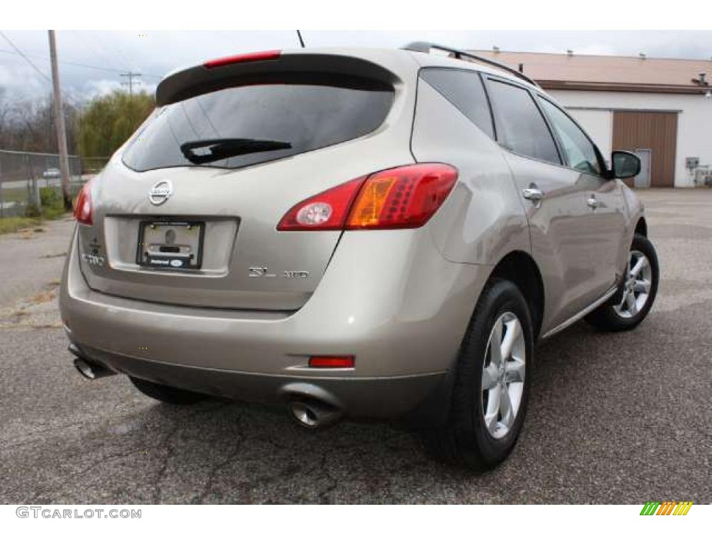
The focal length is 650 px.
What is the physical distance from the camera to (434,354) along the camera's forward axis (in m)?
2.12

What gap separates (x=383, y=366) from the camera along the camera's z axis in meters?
2.03

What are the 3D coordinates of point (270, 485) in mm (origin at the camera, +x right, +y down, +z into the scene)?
(-326, 837, 2473)

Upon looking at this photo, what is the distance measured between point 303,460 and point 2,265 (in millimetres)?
8156

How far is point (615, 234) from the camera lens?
3879mm

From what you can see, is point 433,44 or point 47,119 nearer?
point 433,44

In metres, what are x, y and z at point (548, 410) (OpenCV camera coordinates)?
(0.94, 0.70, 3.15)

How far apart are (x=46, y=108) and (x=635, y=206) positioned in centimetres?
5211

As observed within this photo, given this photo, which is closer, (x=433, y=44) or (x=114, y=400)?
(x=433, y=44)

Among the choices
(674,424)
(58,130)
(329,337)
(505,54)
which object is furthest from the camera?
(505,54)

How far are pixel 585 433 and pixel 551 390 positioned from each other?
0.59 meters

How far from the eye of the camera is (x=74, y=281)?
2.65m

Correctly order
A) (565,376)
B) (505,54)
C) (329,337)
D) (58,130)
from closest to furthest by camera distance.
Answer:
(329,337) < (565,376) < (58,130) < (505,54)

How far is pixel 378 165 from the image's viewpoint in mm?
2125

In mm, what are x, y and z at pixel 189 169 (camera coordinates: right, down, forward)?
(-607, -356, 2354)

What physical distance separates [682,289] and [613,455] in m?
4.10

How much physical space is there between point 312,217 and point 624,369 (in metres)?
2.51

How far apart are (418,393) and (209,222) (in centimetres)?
91

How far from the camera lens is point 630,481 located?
243 centimetres

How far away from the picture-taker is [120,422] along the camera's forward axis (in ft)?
10.3

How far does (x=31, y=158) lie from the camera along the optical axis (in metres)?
19.3

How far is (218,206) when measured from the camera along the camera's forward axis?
2.18 metres

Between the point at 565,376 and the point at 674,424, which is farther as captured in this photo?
the point at 565,376
